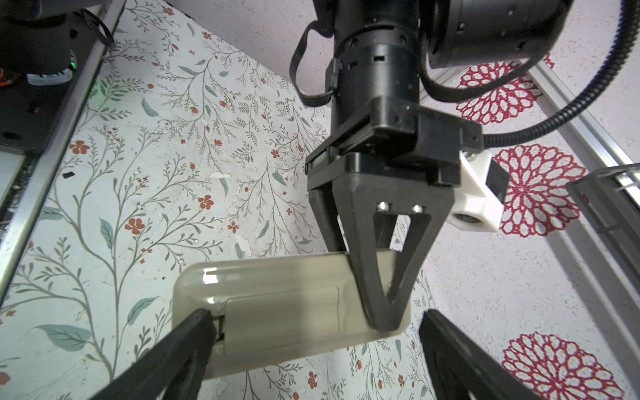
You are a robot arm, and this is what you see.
**Question:** 20 centimeters: is the surface at (240,278) farther than that from the camera? (yes/no)
**Answer:** no

**Question:** Camera-wise, the surface at (56,118) or the surface at (330,240), which is closer?
**Answer:** the surface at (330,240)

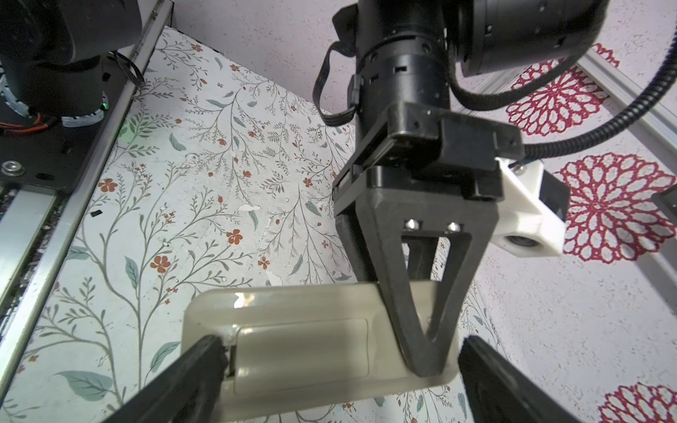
**Question:** 80 centimeters: is the surface at (609,235) farther than that from the camera? (yes/no)
**Answer:** no

**Question:** Camera-wise, the surface at (223,137) or the surface at (115,98), which is closer?
**Answer:** the surface at (115,98)

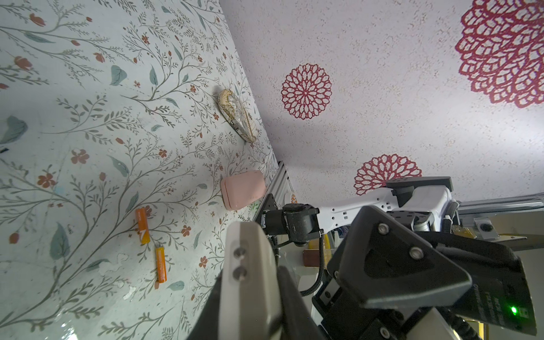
**Question:** 24 centimeters: is the surface at (457,100) farther than that from the camera? (yes/no)
**Answer:** yes

**Question:** Camera-wise, the surface at (110,276) or the surface at (287,94), which is closer?
**Answer:** the surface at (110,276)

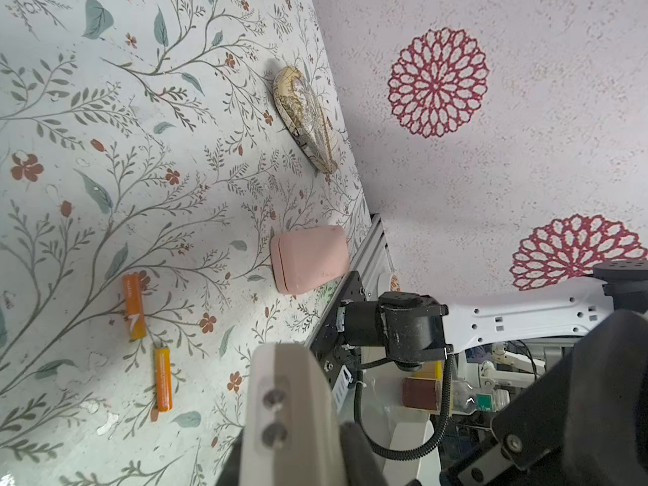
**Question:** 100 centimeters: is the surface at (516,116) farther than that from the camera? (yes/no)
**Answer:** no

**Question:** Camera-wise, the surface at (521,54) or the surface at (139,461), which is closer?
**Answer:** the surface at (139,461)

